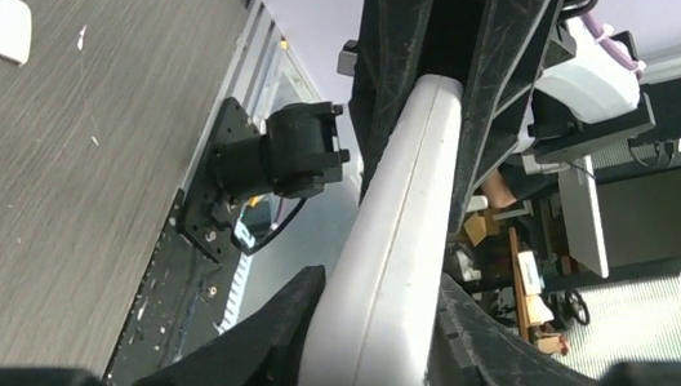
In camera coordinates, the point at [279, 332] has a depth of 9.5cm.
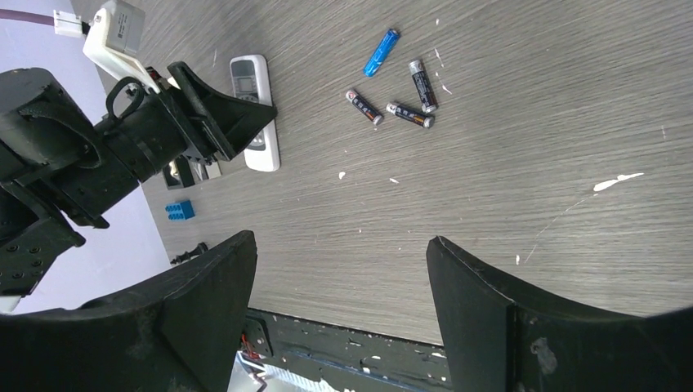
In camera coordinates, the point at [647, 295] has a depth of 23.1cm.
